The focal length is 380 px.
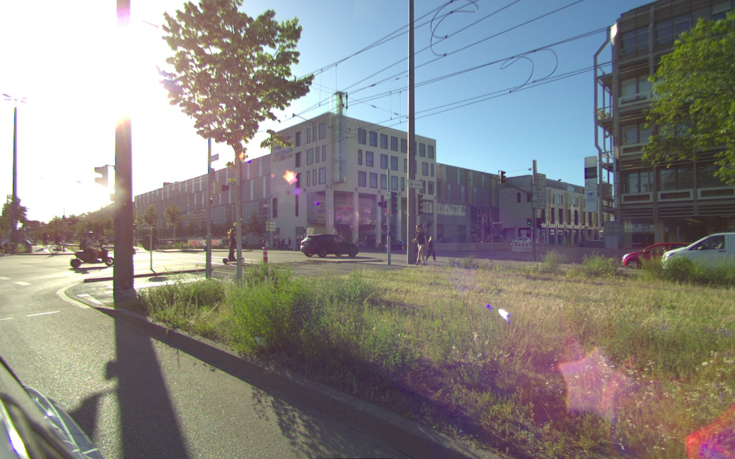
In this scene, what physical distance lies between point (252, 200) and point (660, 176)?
65773mm

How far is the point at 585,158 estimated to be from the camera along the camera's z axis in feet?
118

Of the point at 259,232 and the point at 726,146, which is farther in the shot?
the point at 259,232

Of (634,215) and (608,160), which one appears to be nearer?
(634,215)

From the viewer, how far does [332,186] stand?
60.0 m

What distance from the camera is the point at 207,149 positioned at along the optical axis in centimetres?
1206

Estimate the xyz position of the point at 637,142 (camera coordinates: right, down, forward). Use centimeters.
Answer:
(2688, -820, 3730)

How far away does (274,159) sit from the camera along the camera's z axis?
2809 inches

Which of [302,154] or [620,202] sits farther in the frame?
[302,154]

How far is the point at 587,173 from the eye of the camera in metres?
35.8

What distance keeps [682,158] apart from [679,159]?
734 cm

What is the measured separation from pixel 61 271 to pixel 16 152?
27947 mm

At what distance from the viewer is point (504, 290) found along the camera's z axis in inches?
346

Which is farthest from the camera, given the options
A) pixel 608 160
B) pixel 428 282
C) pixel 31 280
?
pixel 608 160

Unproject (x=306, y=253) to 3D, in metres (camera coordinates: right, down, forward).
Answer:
(-3.86, 1.70, 26.66)

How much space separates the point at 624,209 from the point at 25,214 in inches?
2282

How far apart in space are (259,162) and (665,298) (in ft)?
244

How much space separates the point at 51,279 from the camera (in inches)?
545

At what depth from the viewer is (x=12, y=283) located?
1265cm

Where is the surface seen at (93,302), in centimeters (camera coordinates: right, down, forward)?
(-587, 159, 836)

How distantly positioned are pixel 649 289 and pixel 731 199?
28040 mm

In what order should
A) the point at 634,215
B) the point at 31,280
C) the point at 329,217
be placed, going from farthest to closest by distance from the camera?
the point at 329,217 > the point at 634,215 > the point at 31,280

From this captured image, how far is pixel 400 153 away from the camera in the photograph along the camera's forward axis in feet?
231
